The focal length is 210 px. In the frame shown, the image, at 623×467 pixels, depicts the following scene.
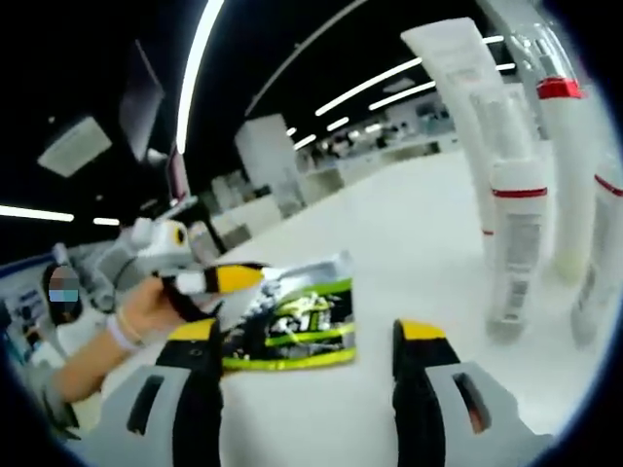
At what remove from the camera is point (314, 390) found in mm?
100

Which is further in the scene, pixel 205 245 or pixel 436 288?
pixel 205 245

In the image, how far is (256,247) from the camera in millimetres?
466

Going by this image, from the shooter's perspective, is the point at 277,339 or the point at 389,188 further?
the point at 389,188

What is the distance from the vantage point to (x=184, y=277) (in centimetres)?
20.9

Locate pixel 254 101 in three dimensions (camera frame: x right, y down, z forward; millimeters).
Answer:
(-1087, -2659, 3471)

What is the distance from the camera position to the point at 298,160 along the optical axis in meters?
4.269

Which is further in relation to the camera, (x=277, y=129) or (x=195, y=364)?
(x=277, y=129)

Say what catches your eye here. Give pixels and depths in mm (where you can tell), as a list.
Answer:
- small red-banded bottle (516, 243)
- tall white tube (467, 117): 75 mm
- taller red-collared bottle (574, 166)
- sachet (297, 321): 168 mm

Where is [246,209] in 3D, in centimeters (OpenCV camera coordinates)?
(-62.2, -23.8, 201.8)

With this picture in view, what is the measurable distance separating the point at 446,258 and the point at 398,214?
0.156 meters

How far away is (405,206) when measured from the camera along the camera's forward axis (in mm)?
325

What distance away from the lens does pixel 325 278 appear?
0.222 metres

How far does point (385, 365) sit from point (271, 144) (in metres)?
4.597

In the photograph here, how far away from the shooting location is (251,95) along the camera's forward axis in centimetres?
334.8

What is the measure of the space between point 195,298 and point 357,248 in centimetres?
22.4

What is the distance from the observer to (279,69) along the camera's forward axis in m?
2.580

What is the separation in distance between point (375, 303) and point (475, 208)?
19.8 centimetres
